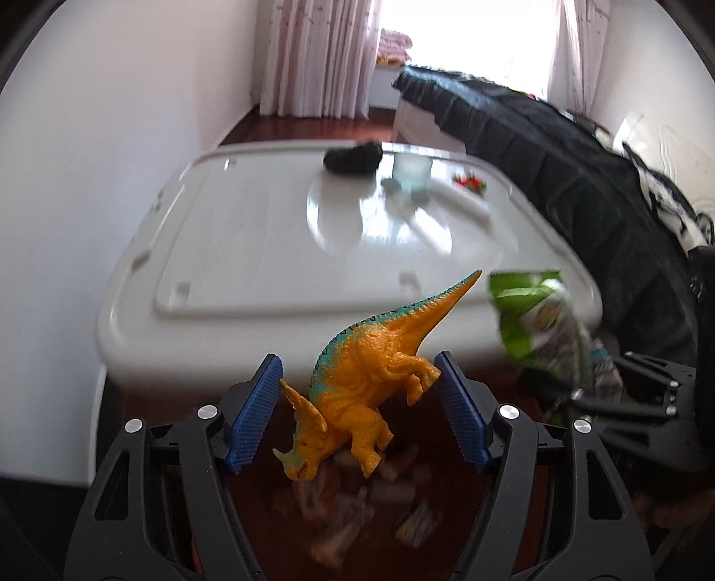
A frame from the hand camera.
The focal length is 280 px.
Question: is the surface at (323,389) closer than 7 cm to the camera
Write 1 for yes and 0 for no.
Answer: 0

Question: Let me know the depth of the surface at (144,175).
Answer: Approximately 51.9 cm.

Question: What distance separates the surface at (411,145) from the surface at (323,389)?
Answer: Approximately 138.2 cm.

